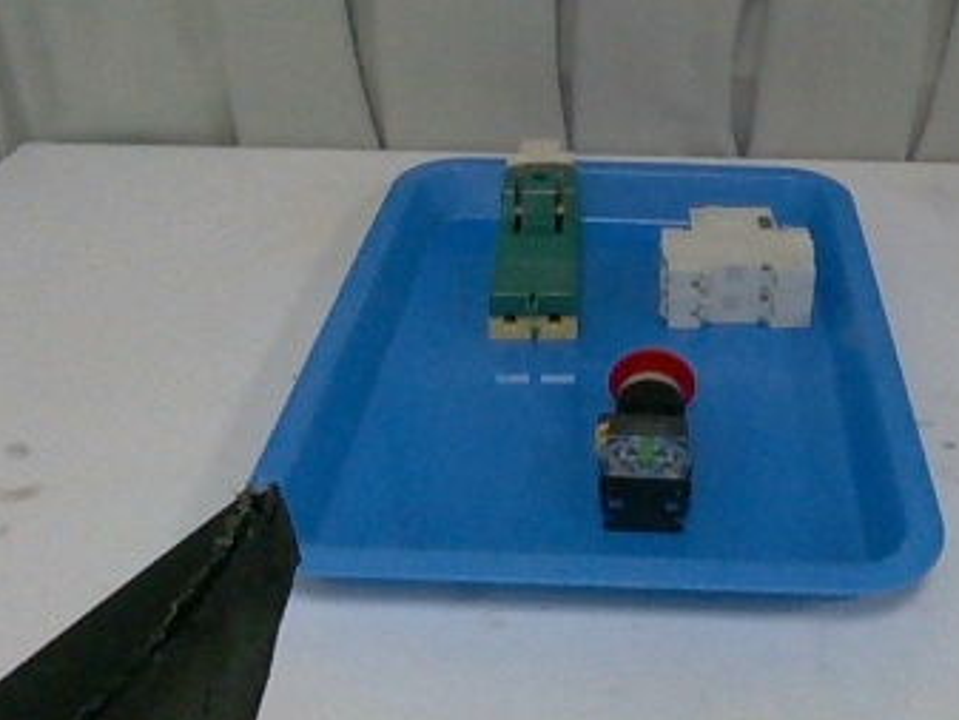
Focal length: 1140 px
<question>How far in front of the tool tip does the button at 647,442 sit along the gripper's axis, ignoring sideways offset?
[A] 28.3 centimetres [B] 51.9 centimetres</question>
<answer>[A] 28.3 centimetres</answer>
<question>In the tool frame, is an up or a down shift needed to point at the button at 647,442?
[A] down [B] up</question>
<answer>[A] down</answer>
